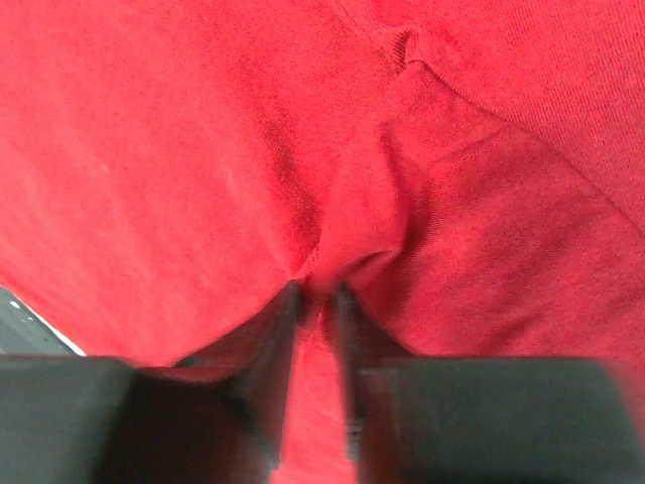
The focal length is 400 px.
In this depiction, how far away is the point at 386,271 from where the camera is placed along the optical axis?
5.76 inches

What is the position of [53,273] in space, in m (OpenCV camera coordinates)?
(-0.164, 0.020, 0.233)

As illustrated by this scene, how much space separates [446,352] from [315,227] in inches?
2.92

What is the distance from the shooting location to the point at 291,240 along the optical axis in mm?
163

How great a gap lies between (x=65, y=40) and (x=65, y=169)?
61 mm

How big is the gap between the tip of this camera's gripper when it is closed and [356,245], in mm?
27

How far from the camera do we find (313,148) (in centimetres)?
13.8

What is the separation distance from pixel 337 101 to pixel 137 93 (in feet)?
0.26

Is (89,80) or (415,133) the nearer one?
(415,133)

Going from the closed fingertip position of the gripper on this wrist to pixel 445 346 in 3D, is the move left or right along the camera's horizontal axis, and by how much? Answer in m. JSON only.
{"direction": "right", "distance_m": 0.052}

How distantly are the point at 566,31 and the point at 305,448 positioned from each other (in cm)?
24.7

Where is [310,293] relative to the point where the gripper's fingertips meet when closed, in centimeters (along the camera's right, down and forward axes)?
(-0.2, 0.2, 0.4)

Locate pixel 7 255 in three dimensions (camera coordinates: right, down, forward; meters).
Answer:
(-0.196, 0.009, 0.238)

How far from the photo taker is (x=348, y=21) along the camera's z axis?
0.11 meters

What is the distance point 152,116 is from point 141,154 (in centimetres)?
2.0

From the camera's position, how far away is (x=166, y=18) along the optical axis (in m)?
0.13

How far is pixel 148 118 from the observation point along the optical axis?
0.15 m

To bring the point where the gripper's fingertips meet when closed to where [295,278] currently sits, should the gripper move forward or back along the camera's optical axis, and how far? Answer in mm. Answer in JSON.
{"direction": "forward", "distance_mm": 22}

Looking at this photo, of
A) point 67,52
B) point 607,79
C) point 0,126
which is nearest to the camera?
point 607,79

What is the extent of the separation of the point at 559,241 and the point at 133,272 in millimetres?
196

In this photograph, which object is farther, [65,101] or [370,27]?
[65,101]

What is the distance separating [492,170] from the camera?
11.7 cm

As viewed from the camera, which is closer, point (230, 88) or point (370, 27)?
point (370, 27)

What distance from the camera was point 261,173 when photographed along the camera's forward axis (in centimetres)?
15.0

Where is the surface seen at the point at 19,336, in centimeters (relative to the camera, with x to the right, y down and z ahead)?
(-23.3, 7.2, 29.4)

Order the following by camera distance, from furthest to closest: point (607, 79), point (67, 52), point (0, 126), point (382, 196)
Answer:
point (0, 126), point (67, 52), point (382, 196), point (607, 79)

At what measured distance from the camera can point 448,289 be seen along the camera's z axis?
144mm
